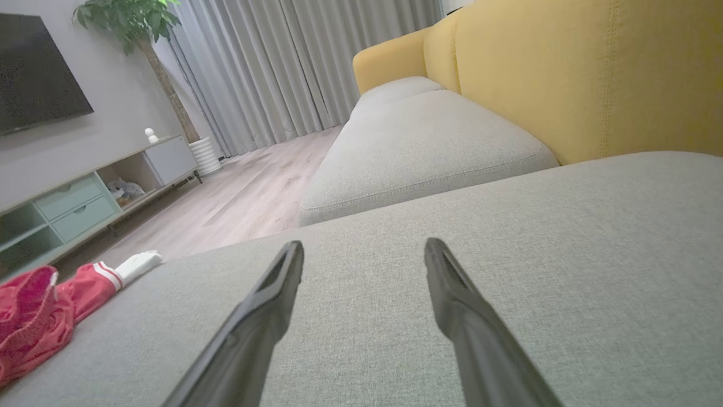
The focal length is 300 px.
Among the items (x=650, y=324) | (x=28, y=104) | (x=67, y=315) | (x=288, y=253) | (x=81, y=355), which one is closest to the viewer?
(x=288, y=253)

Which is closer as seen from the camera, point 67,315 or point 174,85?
point 67,315

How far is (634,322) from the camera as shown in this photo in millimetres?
185

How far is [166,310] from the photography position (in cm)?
35.1

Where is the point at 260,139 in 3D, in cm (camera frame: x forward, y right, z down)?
(384.2, -126.7, -79.3)

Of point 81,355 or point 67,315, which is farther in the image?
point 67,315

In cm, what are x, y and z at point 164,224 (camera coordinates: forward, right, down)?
(209.5, -138.5, 14.5)

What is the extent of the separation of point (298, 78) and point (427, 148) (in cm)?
324.6

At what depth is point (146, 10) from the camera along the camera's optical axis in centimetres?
266.2

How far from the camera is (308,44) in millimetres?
3389

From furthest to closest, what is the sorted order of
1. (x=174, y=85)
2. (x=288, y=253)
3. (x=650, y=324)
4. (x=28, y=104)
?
(x=174, y=85) → (x=28, y=104) → (x=650, y=324) → (x=288, y=253)

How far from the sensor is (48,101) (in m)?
2.018

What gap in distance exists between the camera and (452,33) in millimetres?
1457

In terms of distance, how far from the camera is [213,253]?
48.0cm

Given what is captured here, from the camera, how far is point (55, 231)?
166.7 centimetres

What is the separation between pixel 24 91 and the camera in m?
1.880

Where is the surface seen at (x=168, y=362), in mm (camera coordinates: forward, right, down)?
(266, -179, 147)

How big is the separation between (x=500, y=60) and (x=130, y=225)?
2711 millimetres

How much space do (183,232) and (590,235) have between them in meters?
2.040

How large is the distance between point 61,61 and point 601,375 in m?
3.270

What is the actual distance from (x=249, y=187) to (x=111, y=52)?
74.10 inches

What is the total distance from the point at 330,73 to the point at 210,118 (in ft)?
5.255

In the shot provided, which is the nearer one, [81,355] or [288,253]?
[288,253]
